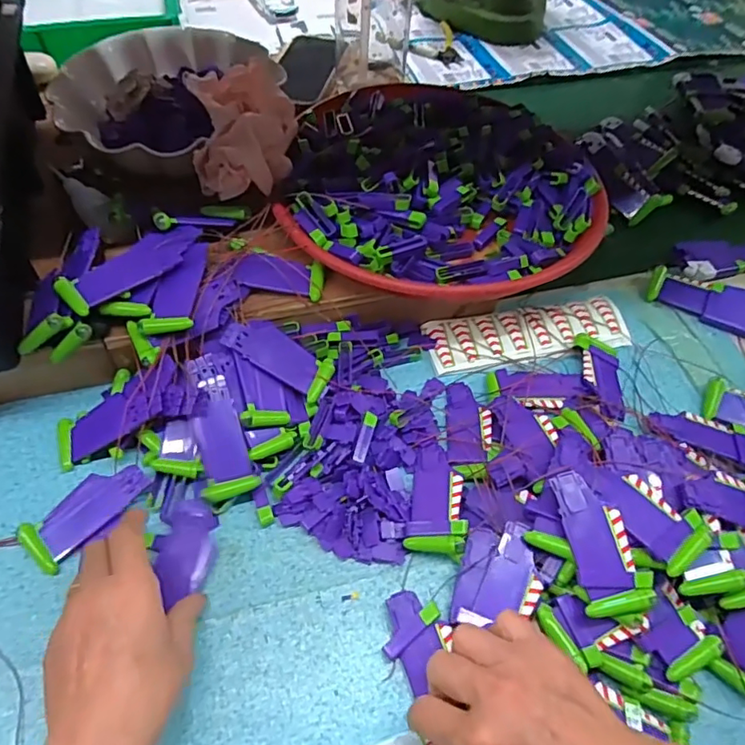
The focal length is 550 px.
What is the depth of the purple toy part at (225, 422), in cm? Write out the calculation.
Opposite edges: (195, 359), (233, 498)
Physical size: about 10.9 cm
Size in pixels = sqrt((233 - 195)^2 + (498 - 359)^2) = 144 px
Distance from the camera = focal length * physical size / size in pixels = 550 * 10.9 / 144 = 41.6 cm
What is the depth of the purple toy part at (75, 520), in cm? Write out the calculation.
Opposite edges: (31, 558), (136, 465)
Physical size: about 10.2 cm
Size in pixels = sqrt((136 - 31)^2 + (558 - 465)^2) = 140 px
Distance from the camera = focal length * physical size / size in pixels = 550 * 10.2 / 140 = 40.1 cm
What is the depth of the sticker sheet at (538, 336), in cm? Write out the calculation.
Opposite edges: (430, 351), (625, 322)
Physical size: about 18.8 cm
Size in pixels = sqrt((625 - 430)^2 + (351 - 322)^2) = 197 px
Distance from the camera = focal length * physical size / size in pixels = 550 * 18.8 / 197 = 52.5 cm
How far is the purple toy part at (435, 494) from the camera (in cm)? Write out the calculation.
Opposite edges: (437, 444), (420, 553)
Physical size: about 8.4 cm
Size in pixels = sqrt((437 - 420)^2 + (553 - 444)^2) = 110 px
Distance from the camera = focal length * physical size / size in pixels = 550 * 8.4 / 110 = 42.0 cm
